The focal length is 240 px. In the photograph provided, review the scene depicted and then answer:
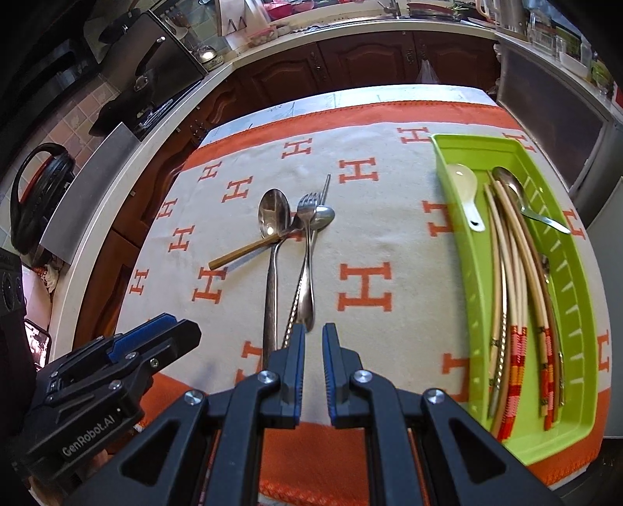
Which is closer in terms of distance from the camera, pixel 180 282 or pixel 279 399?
pixel 279 399

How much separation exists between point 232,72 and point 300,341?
1017 millimetres

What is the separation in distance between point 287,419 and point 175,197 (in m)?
0.451

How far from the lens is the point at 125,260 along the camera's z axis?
389mm

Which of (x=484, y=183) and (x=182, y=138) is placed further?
(x=182, y=138)

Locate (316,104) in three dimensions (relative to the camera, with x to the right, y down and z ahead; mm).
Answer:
(8, -328, 393)

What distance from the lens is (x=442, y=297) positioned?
174 mm

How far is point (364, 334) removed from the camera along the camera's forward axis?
0.599 feet

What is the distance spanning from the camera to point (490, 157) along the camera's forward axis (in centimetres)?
19.1

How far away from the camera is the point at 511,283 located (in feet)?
0.474

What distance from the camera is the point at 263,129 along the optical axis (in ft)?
1.287

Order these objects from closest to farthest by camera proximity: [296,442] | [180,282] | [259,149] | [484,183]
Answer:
[296,442] → [484,183] → [180,282] → [259,149]

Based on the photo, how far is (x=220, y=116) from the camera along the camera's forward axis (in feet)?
2.179

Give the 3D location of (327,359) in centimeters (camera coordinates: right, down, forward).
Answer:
(0.6, 3.7, 9.3)

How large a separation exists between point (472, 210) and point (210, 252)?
29.3 centimetres

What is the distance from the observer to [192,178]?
394 millimetres

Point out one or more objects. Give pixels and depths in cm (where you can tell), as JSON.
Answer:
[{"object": "metal spoon", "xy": [522, 198]}, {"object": "green tray", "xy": [576, 295]}, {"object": "smaller spoon", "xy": [322, 217], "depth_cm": 23.8}, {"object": "white spoon", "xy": [465, 191], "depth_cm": 19.3}]

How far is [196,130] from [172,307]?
22.48 inches
